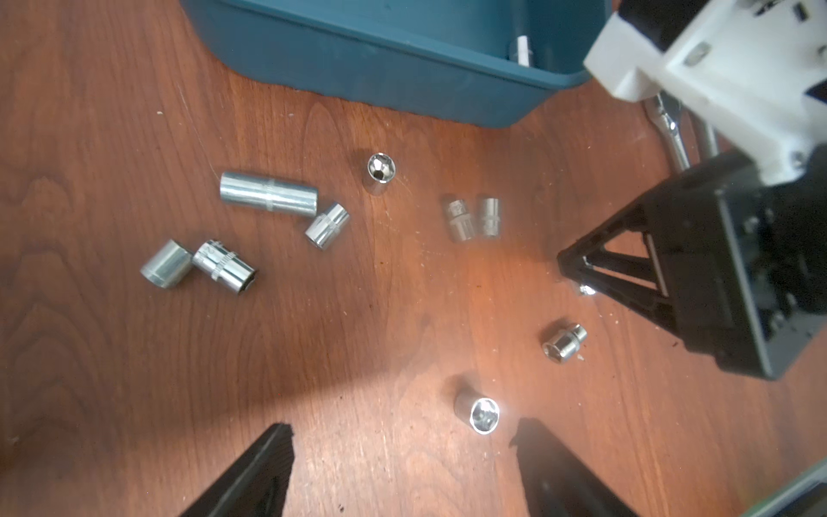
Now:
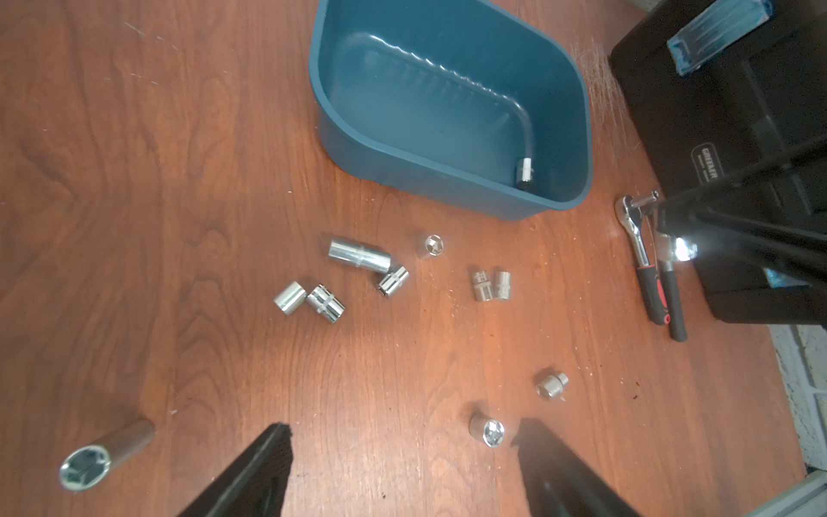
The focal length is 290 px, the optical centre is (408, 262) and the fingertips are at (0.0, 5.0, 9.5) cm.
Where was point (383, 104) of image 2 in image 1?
out of view
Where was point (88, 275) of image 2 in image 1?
out of view
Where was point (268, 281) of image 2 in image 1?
[140, 245]
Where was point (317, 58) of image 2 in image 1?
out of view
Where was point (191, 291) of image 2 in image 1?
[18, 270]
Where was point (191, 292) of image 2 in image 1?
[19, 271]
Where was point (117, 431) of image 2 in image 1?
out of view
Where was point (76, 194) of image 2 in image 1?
out of view
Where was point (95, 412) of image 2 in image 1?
out of view
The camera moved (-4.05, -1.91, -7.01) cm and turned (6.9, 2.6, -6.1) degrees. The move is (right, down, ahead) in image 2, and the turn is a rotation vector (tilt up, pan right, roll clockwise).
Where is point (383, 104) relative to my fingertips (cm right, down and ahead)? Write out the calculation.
In image 1: out of view, so can't triangulate
Estimated depth ≈ 27.2 cm
Right of the camera ≈ -2.4 cm
Down from the camera ≈ -13.9 cm
Offset = (right, down, depth) - fingertips = (-2.4, -13.9, 27.2) - (0.0, 5.0, 9.5) = (-2.4, -18.9, 17.7) cm
Between the fingers? no
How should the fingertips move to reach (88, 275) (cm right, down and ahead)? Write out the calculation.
In image 1: out of view, so can't triangulate
Estimated depth ≈ 17.9 cm
Right of the camera ≈ -19.9 cm
Down from the camera ≈ 0.7 cm
Offset = (right, down, depth) - fingertips = (-19.9, 0.7, 17.9) - (0.0, 5.0, 9.5) = (-19.9, -4.3, 8.4) cm
Between the fingers? no
